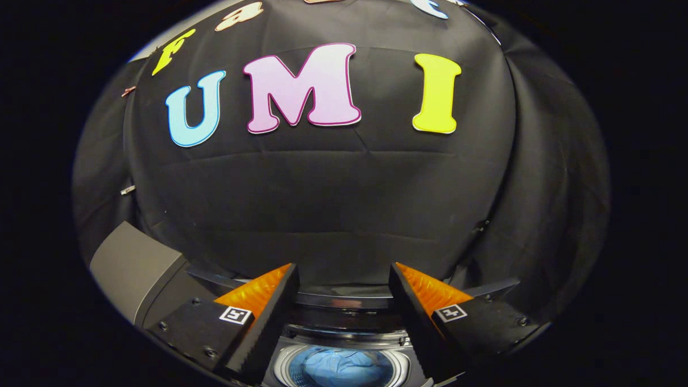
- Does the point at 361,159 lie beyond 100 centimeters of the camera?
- no
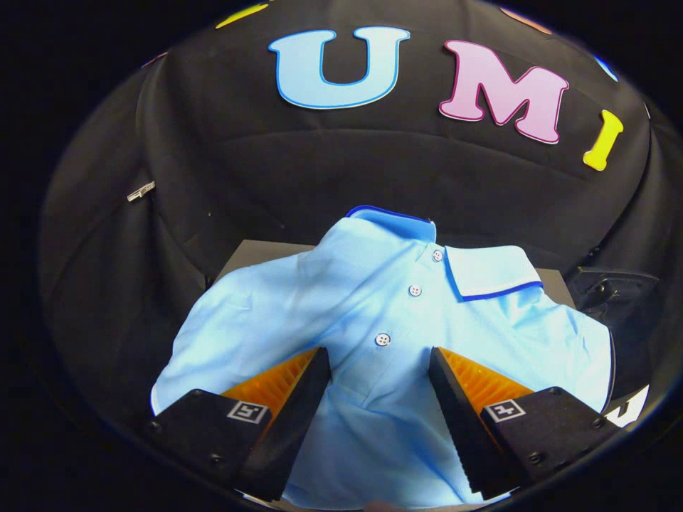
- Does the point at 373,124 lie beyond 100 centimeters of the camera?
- no
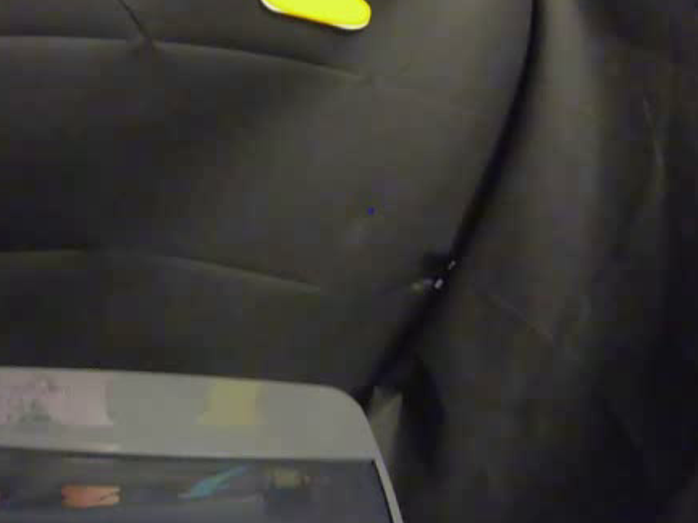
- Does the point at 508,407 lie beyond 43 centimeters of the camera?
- yes
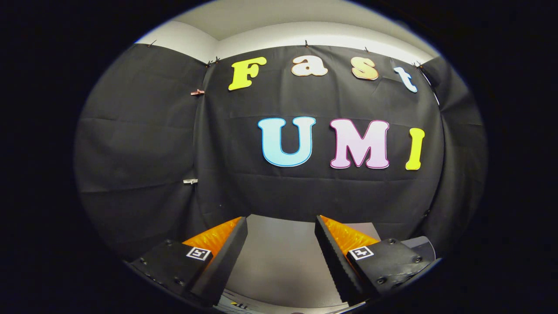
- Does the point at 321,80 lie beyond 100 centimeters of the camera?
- no
